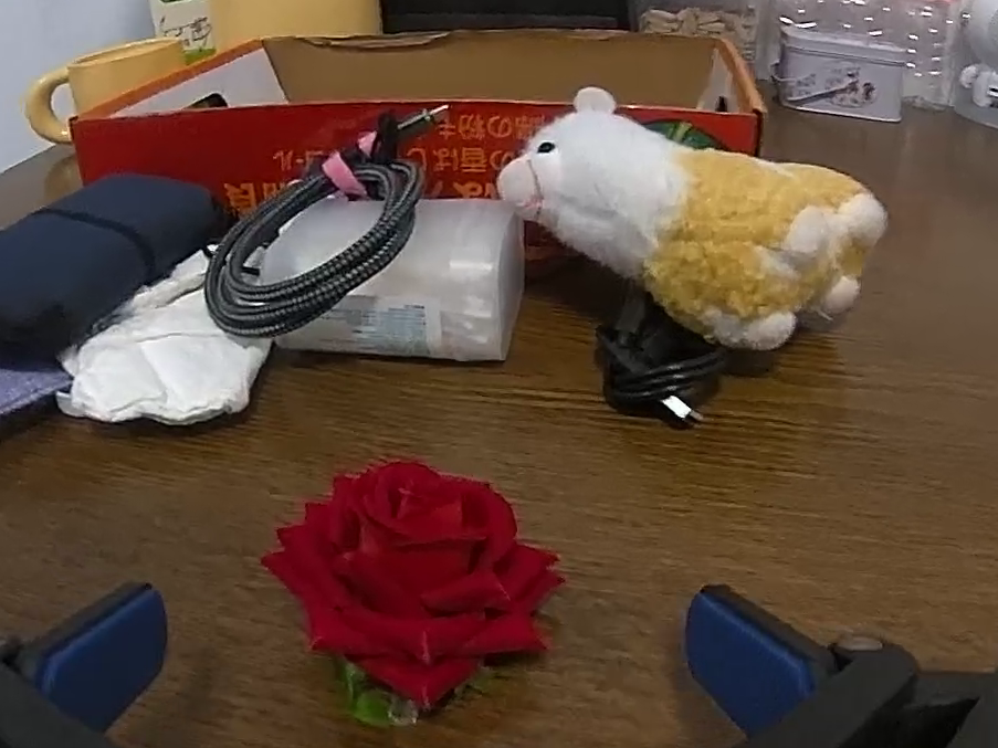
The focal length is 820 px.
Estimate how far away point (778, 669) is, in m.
0.100
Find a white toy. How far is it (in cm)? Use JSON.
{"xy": [745, 245], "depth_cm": 23.2}
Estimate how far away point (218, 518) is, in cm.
22.5
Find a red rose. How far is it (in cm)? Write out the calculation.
Pixel: (413, 579)
Opposite edges: (338, 654), (507, 502)
Size in pixels = √((507 − 338)² + (654 − 502)²) = 227 px
Real size ≈ 4.9 cm
Depth = focal length × real size ÷ size in pixels = 820 × 4.9 ÷ 227 = 17.7 cm
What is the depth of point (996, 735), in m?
0.062
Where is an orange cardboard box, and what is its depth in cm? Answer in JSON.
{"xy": [235, 120], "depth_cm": 34.8}
